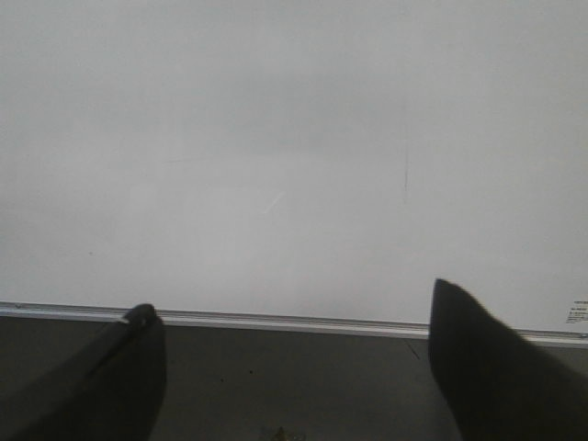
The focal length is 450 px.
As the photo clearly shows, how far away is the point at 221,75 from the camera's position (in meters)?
0.309

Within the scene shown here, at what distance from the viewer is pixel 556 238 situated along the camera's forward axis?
35.3 cm

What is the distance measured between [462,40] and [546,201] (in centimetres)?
13.9

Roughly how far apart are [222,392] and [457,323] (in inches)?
40.77

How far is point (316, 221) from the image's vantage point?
0.363 meters

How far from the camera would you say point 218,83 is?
311 millimetres

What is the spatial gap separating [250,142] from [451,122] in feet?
0.466

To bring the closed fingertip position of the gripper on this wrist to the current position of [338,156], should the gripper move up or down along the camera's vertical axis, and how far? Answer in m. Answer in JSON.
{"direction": "up", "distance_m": 0.071}

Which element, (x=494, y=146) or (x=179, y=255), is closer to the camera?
(x=494, y=146)

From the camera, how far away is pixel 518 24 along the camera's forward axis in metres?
0.278

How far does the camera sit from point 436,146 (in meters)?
0.322

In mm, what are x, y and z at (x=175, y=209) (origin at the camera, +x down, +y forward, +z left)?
(0, 369, 95)

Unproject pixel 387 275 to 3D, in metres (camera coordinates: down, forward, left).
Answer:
(0.056, 0.386, -0.082)

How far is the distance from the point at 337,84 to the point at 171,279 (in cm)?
22.8

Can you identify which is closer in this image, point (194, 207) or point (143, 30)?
point (143, 30)

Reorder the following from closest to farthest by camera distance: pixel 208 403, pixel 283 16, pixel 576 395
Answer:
pixel 576 395 < pixel 283 16 < pixel 208 403

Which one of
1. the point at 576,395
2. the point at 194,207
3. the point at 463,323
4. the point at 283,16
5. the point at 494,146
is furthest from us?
the point at 194,207

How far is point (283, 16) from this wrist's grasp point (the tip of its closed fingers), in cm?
22.9

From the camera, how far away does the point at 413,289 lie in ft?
1.284

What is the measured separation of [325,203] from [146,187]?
143 mm

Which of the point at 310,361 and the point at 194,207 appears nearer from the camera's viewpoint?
the point at 194,207

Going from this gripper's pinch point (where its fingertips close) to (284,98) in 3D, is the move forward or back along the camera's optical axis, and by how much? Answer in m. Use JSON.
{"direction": "forward", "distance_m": 0.197}

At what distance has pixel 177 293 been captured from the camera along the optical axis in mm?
418

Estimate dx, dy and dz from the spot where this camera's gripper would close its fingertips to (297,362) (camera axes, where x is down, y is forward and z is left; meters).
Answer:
(0.326, 0.950, -0.011)

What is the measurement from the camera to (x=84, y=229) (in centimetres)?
38.7

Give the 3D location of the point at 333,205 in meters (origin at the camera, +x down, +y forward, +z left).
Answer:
(-0.004, 0.354, -0.033)

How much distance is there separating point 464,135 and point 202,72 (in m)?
0.185
